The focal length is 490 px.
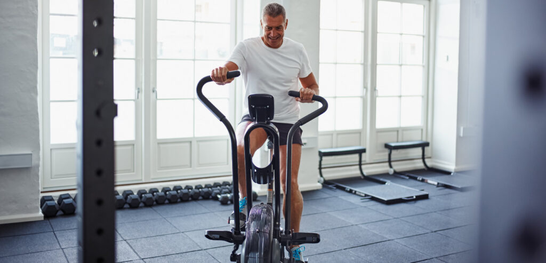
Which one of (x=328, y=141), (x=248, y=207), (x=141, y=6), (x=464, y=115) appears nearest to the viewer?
(x=464, y=115)

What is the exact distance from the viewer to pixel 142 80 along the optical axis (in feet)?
15.9

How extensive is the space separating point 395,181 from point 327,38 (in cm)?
189

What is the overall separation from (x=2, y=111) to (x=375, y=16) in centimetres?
430

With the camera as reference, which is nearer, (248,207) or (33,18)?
(248,207)

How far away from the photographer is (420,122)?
6711 mm

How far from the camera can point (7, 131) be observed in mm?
3779

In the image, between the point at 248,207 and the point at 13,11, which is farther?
the point at 13,11

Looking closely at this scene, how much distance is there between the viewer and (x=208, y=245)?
348 cm

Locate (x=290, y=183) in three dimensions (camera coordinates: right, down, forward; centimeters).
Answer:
(9, 28, 262)

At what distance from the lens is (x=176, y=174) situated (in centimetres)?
511

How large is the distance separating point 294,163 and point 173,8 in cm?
271

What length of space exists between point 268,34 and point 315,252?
1.52 m

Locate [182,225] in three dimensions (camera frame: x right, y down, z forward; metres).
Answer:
(-0.74, 0.77, 3.95)

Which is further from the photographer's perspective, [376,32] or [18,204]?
[376,32]

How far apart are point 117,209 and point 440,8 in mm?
4733

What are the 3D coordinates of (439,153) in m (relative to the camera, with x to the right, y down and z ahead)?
(2.25, 0.30, 6.56)

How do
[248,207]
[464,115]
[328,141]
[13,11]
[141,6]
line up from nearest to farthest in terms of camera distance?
[464,115] < [248,207] < [13,11] < [141,6] < [328,141]

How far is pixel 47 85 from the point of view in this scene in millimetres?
4426

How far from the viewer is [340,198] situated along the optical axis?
16.3 ft

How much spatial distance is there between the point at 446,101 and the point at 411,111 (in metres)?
0.47

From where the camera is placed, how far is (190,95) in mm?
5066

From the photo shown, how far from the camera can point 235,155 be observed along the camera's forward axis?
2.56m
